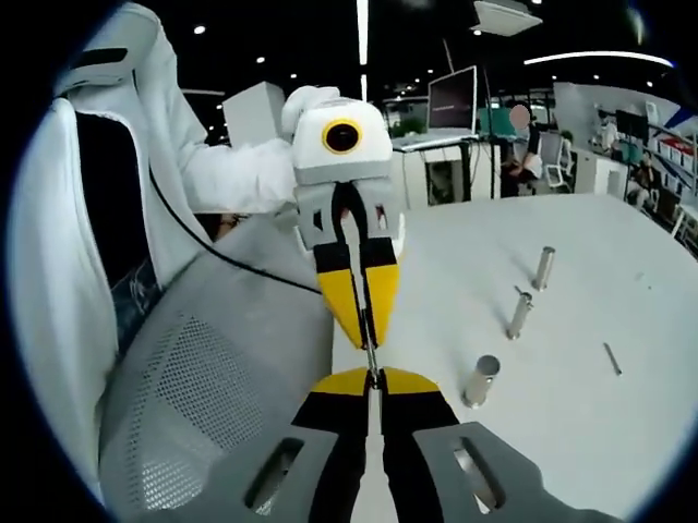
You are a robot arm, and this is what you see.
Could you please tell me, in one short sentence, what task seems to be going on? Two grippers appear to be passing a thin metal pin from one to the other above a table.
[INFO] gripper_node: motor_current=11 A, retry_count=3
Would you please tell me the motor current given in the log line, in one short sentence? The logged motor current is 11 A.
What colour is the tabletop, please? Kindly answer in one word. White
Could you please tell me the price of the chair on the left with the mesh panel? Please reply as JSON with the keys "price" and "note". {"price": null, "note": "The price can't be told from the photo."}
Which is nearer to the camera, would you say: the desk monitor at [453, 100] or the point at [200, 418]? point at [200, 418]
